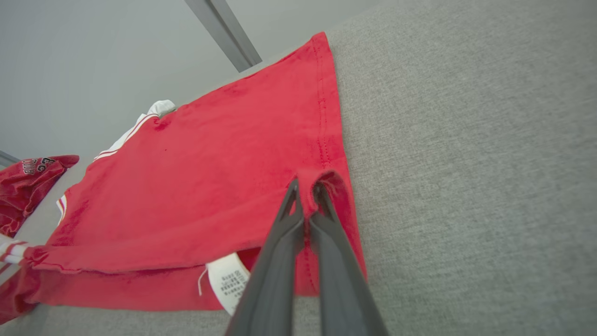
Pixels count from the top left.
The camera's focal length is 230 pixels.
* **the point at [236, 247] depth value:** 0.137m
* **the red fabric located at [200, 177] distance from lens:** 0.208m
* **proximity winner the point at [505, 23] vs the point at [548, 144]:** The point at [548, 144]
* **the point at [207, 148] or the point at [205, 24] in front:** The point at [207, 148]
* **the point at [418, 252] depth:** 0.112m
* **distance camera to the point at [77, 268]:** 0.191m
